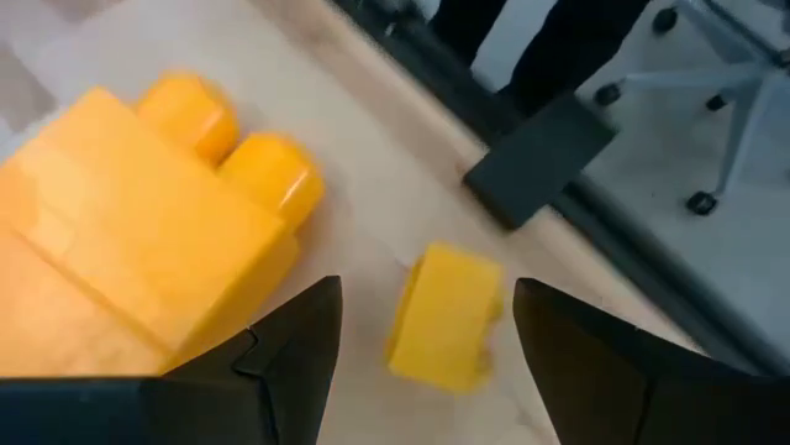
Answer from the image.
Prompt: Trimming the image from the bottom edge upward, which of the small yellow brick located at (x=444, y=315) or the bigger yellow brick located at (x=136, y=216) stays visible longer?
Response: the bigger yellow brick

Prompt: Which side of the small yellow brick located at (x=444, y=315), right or left from the camera's view, is farther from the bigger yellow brick located at (x=136, y=216) for a hand to reach in?
Response: right

Prompt: Tallying items from right to left across the image, does the bigger yellow brick located at (x=136, y=216) get tallied before the small yellow brick located at (x=444, y=315)?
Response: no

Prompt: Which of the small yellow brick located at (x=444, y=315) or the bigger yellow brick located at (x=136, y=216) would a wiper moving upward from the image's bottom border reach sooner?
Response: the small yellow brick

